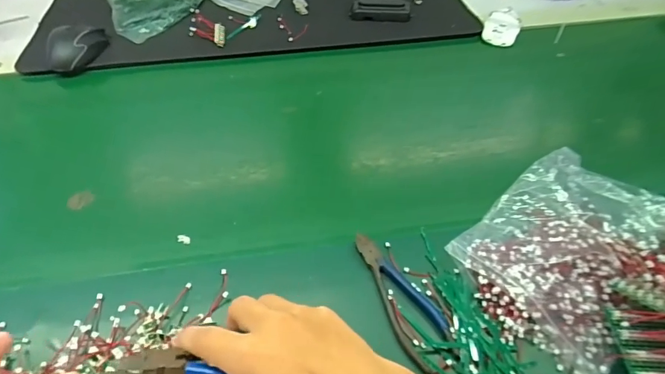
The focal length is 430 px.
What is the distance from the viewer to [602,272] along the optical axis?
1.415 ft

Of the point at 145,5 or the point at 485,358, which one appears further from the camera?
the point at 145,5

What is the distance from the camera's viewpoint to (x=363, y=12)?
30.80 inches

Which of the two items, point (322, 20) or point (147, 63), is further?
point (322, 20)

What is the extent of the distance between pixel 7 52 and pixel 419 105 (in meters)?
0.694

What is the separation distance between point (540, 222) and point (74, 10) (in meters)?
0.923

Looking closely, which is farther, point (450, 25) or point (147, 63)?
point (450, 25)

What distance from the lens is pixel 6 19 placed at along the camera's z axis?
0.788 meters

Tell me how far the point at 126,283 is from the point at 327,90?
0.406 meters

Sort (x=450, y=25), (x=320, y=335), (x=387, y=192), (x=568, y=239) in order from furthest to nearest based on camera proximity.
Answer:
(x=450, y=25) → (x=387, y=192) → (x=568, y=239) → (x=320, y=335)

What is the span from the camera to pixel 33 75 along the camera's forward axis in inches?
27.43

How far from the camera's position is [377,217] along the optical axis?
62.7 cm

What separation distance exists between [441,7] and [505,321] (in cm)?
64.0

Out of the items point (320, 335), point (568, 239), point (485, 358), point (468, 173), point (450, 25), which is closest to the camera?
point (320, 335)

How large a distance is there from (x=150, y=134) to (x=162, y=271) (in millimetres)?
341

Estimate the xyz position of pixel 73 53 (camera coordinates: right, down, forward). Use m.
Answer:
(-0.411, -0.211, 0.664)

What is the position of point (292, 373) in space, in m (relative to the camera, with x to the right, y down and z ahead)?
(-0.022, 0.100, 0.231)

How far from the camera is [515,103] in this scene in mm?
575

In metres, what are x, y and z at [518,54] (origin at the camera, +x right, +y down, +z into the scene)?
(0.309, -0.220, 0.716)

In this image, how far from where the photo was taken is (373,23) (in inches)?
30.42

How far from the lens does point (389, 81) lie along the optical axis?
2.186 feet

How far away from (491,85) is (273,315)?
1.629 feet

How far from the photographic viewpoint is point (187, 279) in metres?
0.439
